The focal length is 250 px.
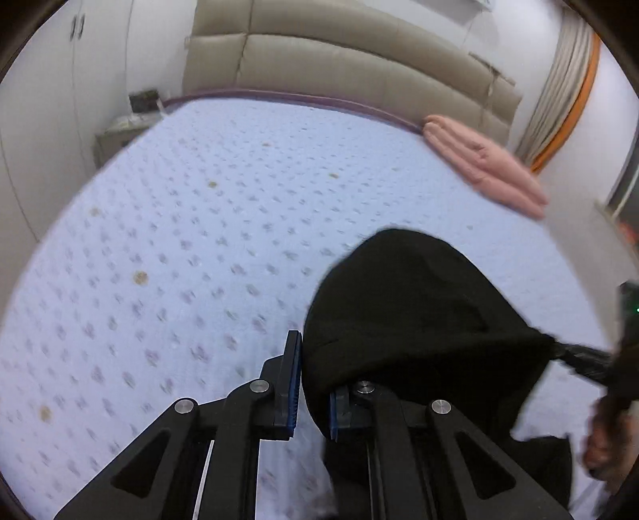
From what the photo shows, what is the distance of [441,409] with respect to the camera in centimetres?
6.4

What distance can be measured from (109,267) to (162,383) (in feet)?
0.585

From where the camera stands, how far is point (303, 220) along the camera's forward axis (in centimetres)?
38.2

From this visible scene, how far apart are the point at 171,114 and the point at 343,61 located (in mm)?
757

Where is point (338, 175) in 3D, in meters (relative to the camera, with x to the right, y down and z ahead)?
(0.047, -0.211, 0.510)

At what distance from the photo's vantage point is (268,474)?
0.158 metres

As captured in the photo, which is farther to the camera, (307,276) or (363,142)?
(363,142)

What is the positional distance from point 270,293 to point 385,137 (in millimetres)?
821

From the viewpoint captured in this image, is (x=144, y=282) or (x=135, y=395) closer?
(x=135, y=395)

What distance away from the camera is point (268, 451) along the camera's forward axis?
0.173m

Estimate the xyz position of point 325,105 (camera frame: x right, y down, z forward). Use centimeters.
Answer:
(4.0, -74.3, 91.7)

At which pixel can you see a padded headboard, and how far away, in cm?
(340, 64), 80.5 cm

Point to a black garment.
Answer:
(415,312)

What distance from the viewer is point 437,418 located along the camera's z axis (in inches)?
2.37

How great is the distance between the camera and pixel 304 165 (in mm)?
509

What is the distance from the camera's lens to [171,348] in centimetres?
21.0

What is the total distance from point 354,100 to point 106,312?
1164 mm

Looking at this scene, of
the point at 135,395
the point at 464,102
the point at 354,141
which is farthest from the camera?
the point at 464,102

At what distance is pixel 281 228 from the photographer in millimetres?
358
